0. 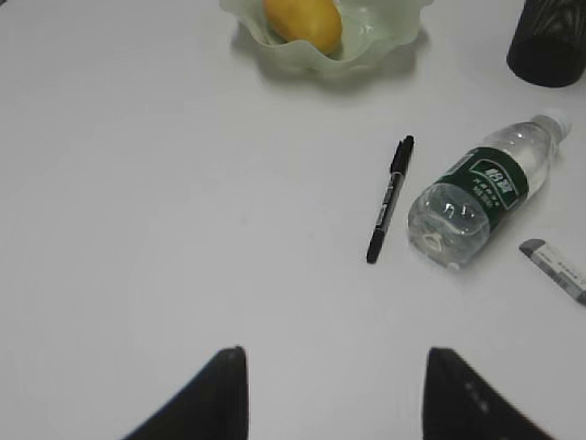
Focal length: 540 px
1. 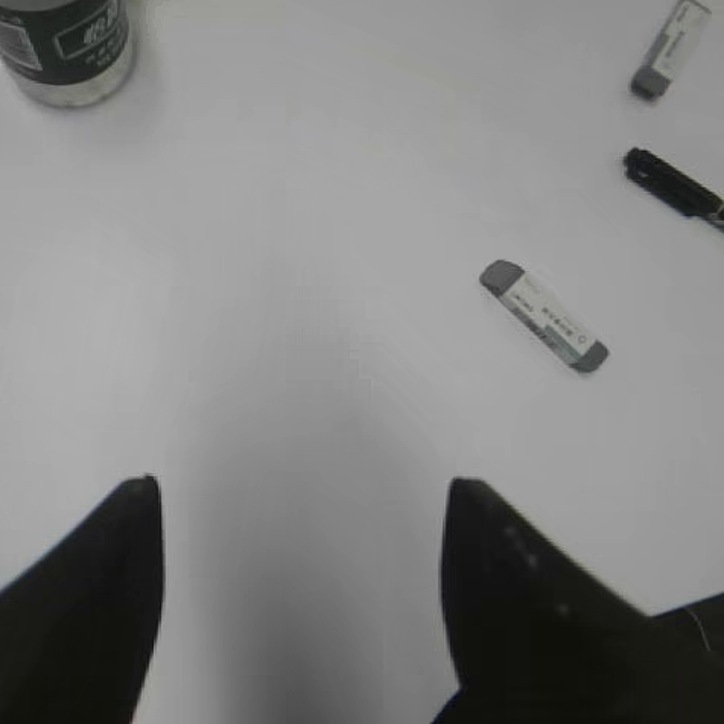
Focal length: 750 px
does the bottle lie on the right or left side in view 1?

Left

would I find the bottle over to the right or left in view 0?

Right

